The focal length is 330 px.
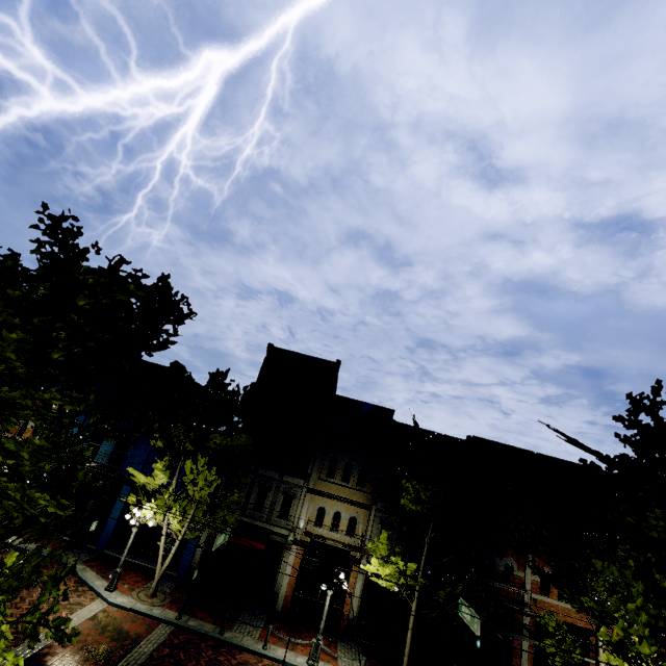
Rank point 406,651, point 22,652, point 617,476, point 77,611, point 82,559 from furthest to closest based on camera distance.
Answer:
point 82,559 → point 406,651 → point 77,611 → point 22,652 → point 617,476

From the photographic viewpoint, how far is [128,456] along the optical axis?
834 inches

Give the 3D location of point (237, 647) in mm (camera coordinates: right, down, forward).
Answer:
(-4025, 13308, 14078)

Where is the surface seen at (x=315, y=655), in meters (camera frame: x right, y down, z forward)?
(-0.75, 14.05, 14.52)

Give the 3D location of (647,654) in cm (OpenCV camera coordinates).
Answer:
(400, 407, 423)

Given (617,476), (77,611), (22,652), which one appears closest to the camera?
(617,476)

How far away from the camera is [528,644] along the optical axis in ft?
58.5

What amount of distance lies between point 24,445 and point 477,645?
80.2 feet

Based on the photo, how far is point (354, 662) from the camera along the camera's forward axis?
15.2m

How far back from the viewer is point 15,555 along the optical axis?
404 centimetres

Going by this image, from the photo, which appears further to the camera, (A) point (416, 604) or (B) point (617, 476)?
(A) point (416, 604)

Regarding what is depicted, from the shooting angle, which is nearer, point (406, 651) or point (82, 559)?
point (406, 651)

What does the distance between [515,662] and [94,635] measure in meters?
20.3

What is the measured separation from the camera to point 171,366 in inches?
883

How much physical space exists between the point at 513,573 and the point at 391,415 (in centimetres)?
1097

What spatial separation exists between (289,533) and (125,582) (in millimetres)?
8360

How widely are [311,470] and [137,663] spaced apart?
11139mm

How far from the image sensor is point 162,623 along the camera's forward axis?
1432cm

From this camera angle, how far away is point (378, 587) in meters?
18.8

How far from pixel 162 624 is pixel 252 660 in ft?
13.5

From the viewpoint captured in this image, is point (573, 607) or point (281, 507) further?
point (281, 507)

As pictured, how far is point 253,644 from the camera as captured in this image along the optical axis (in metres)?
14.4

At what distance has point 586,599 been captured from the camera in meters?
5.36
